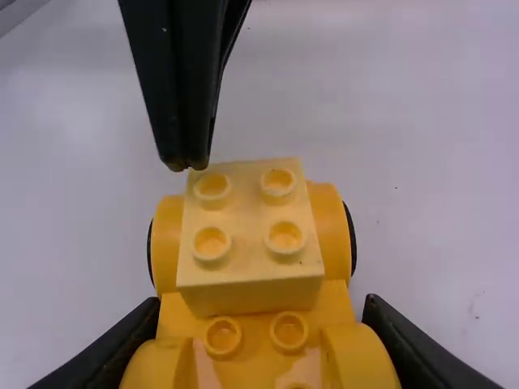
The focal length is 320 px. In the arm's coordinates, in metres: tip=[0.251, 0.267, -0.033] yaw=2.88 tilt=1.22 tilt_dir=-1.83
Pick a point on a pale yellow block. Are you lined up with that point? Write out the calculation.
Pale yellow block: pixel (249, 279)
Spot straight below the gripper: (262, 314)
Gap right in the image ≈ -0.002 m
Gap up in the image ≈ -0.004 m
Image right, in the arm's axes = (cos(yaw), sin(yaw)) = (cos(2.88), sin(2.88)) = (-0.966, 0.259)
Image up, in the arm's axes = (-sin(yaw), cos(yaw)) = (-0.259, -0.966)
Move = gap right · image right + gap up · image up = -0.002 · (-0.966, 0.259) + (-0.004) · (-0.259, -0.966) = (0.003, 0.003) m
Goal = tip + move = (0.251, 0.267) + (0.003, 0.003) = (0.254, 0.270) m
Length of the move = √(0.003² + 0.003²) = 0.004 m
Lined up (within 0.02 m)? 0.004 < 0.02, so yes
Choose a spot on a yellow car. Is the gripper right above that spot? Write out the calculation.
Yellow car: pixel (328, 301)
Spot straight below the gripper: (262, 314)
Gap right in the image ≈ 0.018 m
Gap up in the image ≈ 0.000 m
Image right, in the arm's axes = (cos(yaw), sin(yaw)) = (cos(2.88), sin(2.88)) = (-0.966, 0.259)
Image up, in the arm's axes = (-sin(yaw), cos(yaw)) = (-0.259, -0.966)
Move = gap right · image right + gap up · image up = 0.018 · (-0.966, 0.259) + 0.000 · (-0.259, -0.966) = (-0.017, 0.005) m
Goal = tip + move = (0.251, 0.267) + (-0.017, 0.005) = (0.234, 0.272) m
Length of the move = √((-0.017)² + 0.005²) = 0.018 m
Lined up (within 0.02 m)? 0.018 < 0.02, so yes
